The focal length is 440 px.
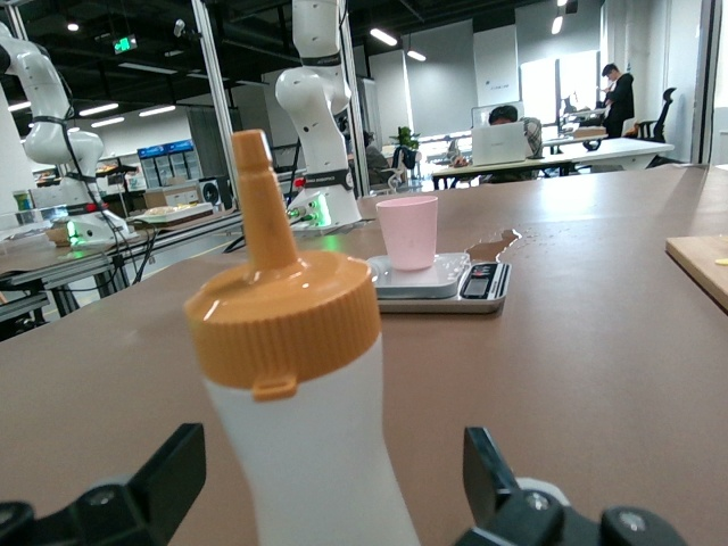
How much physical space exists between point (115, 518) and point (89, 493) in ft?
0.04

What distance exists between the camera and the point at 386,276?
544 mm

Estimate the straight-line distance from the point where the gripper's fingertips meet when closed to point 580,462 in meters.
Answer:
0.17

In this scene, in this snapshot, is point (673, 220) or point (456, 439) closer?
point (456, 439)

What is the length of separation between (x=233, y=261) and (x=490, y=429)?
730mm

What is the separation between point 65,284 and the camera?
133.9 centimetres

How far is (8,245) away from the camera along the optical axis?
70.62 inches

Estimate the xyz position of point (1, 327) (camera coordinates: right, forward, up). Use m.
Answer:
(-1.046, 1.250, -0.149)

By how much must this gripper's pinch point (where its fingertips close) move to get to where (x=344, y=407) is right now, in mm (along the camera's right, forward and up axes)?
(5, -52, 26)

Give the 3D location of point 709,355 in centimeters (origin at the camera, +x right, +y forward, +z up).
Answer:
(27.1, 34.5, -6.4)

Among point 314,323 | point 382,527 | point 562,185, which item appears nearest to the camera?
point 314,323

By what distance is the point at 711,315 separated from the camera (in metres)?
0.41

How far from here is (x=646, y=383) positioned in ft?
1.05

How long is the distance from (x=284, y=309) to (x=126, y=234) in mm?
1718

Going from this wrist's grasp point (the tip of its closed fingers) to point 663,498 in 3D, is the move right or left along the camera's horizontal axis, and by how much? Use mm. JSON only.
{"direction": "right", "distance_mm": 163}

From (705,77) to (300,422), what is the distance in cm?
176.6

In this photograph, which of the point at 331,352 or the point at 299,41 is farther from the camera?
the point at 299,41

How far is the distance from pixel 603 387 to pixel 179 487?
303mm

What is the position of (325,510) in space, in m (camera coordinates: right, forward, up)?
(-0.011, 0.120, -0.064)

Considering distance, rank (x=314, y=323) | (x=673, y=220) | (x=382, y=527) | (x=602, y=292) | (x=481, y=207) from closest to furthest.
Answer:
(x=314, y=323) < (x=382, y=527) < (x=602, y=292) < (x=673, y=220) < (x=481, y=207)

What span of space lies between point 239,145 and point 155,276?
2.811 feet

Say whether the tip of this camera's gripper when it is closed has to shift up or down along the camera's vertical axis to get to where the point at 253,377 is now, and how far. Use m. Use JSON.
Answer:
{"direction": "up", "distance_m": 0.036}

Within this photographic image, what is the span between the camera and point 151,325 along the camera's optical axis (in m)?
0.60

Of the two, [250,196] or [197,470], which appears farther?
[197,470]

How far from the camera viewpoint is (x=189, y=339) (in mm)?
526

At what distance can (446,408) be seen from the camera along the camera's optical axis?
1.065ft

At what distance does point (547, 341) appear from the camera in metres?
0.40
